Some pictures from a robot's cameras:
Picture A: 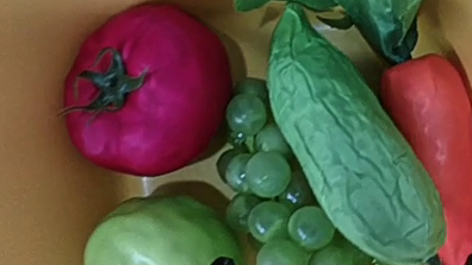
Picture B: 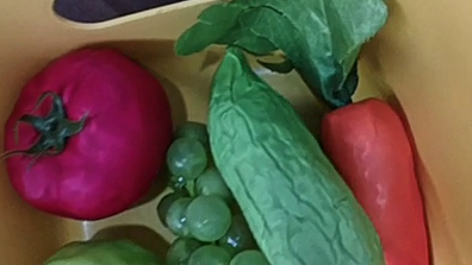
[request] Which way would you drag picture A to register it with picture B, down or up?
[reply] Down
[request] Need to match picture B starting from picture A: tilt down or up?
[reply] Up
